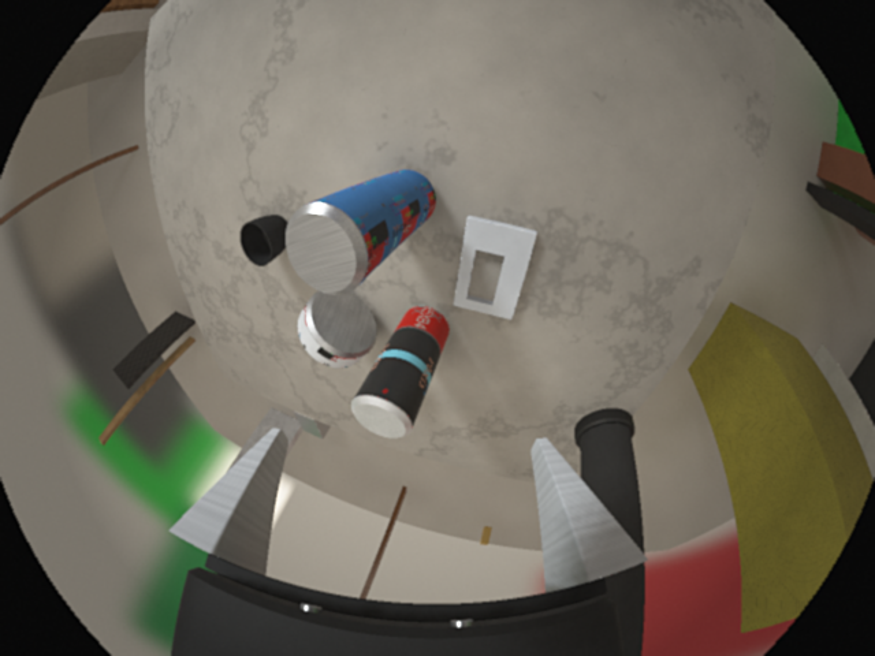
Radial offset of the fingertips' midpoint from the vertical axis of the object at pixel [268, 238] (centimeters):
24
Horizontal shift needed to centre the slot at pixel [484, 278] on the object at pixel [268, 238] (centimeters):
24
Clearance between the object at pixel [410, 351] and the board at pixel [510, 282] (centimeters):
2
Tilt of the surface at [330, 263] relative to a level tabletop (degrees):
0
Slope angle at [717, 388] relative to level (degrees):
90
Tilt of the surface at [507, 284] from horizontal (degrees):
1
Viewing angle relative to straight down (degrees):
40
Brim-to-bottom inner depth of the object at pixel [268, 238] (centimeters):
3
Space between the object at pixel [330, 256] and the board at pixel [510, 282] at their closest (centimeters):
3
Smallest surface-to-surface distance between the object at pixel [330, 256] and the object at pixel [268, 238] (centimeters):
12
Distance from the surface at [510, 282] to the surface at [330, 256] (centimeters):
17
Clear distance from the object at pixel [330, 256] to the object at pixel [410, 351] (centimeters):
9
